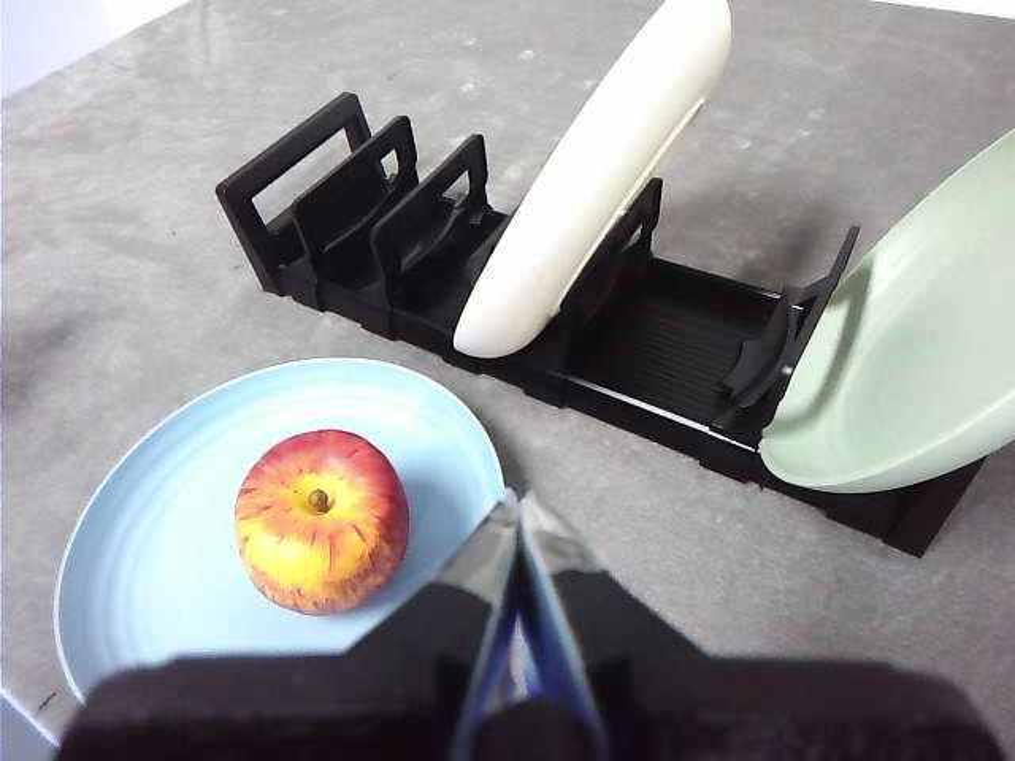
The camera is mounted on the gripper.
The apple is approximately 67 millimeters in width.
The green plate at pixel (912, 371) appears at a camera distance of 309 millimeters.
Along the camera's viewing axis, the rack is 400 millimeters out.
